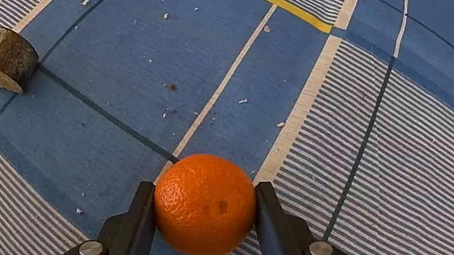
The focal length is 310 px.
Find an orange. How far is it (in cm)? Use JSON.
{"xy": [205, 203], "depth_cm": 10.0}
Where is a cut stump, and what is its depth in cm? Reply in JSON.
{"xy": [5, 66], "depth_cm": 13.3}
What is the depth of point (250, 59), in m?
0.16
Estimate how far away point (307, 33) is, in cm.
16.6
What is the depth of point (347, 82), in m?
0.15
